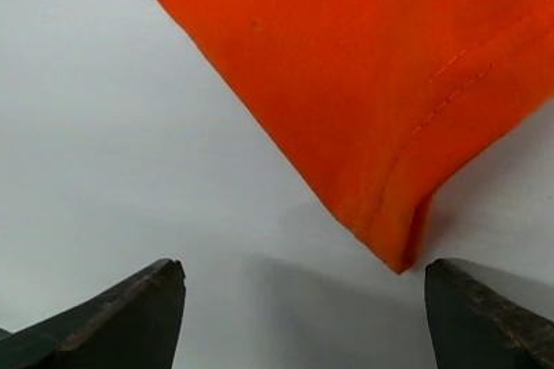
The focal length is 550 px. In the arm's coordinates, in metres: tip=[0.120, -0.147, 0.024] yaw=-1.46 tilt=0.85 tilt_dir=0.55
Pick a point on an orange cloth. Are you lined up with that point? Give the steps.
Orange cloth: at (391, 16)
Spot straight below the gripper: (324, 262)
Error right in the picture ≈ 0.023 m
Error up in the picture ≈ 0.067 m
Picture right, in the arm's axes = (cos(yaw), sin(yaw)) = (cos(-1.46), sin(-1.46)) = (0.111, -0.994)
Picture up, in the arm's axes = (-sin(yaw), cos(yaw)) = (0.994, 0.111)
Move = error right * picture right + error up * picture up = 0.023 * (0.111, -0.994) + 0.067 * (0.994, 0.111) = (0.069, -0.015) m
Target = tip + move = (0.120, -0.147) + (0.069, -0.015) = (0.189, -0.162) m
Distance to move = sqrt(0.069^2 + (-0.015)^2) = 0.071 m
Lined up (within 0.02 m)? 0.071 >= 0.02, so no
